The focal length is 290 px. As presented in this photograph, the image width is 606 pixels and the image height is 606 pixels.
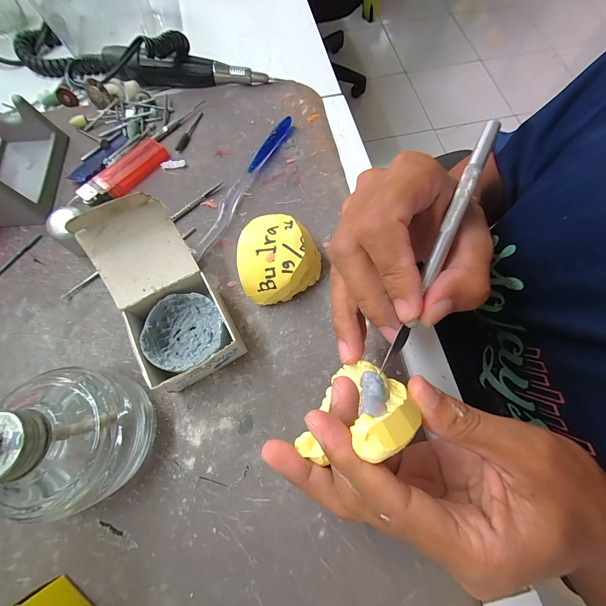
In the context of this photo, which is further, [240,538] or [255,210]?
[255,210]

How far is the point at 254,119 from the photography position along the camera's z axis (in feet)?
0.904

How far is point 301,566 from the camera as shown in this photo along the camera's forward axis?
160 millimetres

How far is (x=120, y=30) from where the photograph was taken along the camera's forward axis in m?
0.309

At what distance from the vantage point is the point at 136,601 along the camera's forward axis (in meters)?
0.156

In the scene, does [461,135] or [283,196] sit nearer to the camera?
[283,196]

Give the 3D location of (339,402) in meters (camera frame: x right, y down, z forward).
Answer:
(0.016, 0.043, 0.123)

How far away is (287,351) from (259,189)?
14.3 cm

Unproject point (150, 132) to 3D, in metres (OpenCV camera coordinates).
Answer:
(-0.143, -0.160, 0.268)

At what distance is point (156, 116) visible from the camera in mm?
274

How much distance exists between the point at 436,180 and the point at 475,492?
0.150m

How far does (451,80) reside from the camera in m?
1.454

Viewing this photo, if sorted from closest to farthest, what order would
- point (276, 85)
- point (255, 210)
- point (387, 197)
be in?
point (387, 197)
point (255, 210)
point (276, 85)

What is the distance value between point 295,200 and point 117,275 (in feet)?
0.473

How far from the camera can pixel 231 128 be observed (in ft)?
0.886

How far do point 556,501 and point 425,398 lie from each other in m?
0.061

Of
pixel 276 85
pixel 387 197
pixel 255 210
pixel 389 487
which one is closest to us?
pixel 389 487

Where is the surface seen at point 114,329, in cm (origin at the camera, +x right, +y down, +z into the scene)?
(-13.6, 1.9, 20.7)

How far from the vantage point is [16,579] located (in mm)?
159

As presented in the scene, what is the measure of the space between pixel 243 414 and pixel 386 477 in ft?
0.356

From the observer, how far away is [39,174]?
245 millimetres

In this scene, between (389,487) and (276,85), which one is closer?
(389,487)

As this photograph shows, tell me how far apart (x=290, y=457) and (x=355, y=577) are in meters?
0.086
